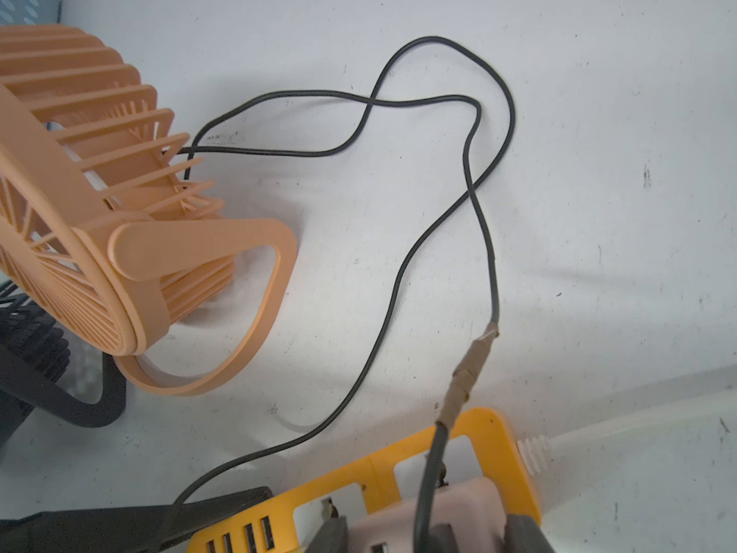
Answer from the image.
A hand reaching in from which edge of the photo is more likely to knock the orange desk fan, right or left?
left
Should a stitched panorama frame go on the left or right edge to reveal more space on the orange desk fan's side of the gripper?
left
